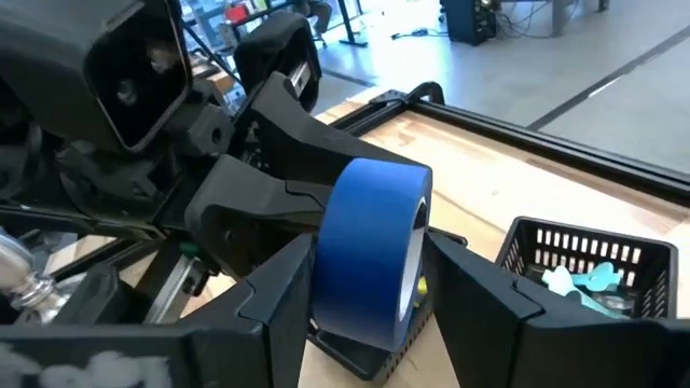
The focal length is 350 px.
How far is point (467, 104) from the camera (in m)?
2.381
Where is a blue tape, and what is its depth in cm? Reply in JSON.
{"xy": [371, 253], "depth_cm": 9.4}
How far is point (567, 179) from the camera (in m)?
0.416
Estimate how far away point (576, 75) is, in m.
2.254
